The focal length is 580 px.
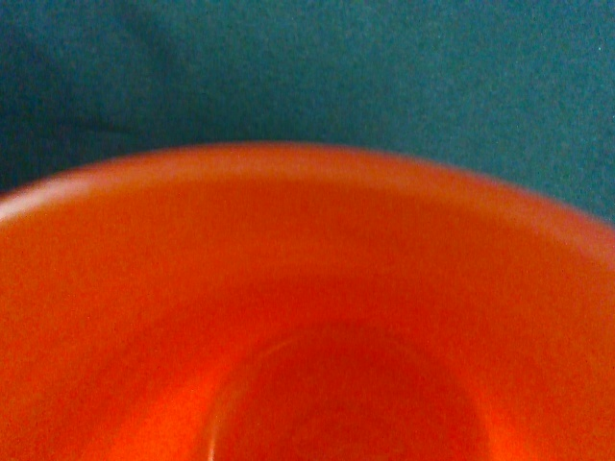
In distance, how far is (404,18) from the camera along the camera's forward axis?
0.21m

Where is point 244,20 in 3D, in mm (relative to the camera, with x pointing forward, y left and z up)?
(211, 22, 75)

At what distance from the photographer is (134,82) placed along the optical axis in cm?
21.2

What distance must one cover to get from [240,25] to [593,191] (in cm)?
13.9

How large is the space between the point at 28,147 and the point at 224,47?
79 millimetres

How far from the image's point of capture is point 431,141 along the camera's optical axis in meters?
0.21

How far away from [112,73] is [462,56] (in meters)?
0.13

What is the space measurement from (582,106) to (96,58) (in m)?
0.17

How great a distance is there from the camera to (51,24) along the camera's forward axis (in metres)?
0.21

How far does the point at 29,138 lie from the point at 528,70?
0.18 m

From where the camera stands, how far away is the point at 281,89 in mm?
211

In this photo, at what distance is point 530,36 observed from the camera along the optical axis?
0.686ft

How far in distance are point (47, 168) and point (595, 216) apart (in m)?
0.19

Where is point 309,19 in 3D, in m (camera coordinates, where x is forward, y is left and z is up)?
(0.210, -0.002, 0.075)

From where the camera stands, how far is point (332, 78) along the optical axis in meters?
0.21

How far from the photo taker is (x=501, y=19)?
20.9 cm

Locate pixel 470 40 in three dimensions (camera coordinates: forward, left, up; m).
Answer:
(0.209, -0.059, 0.067)

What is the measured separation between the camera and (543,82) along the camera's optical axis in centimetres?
20.9
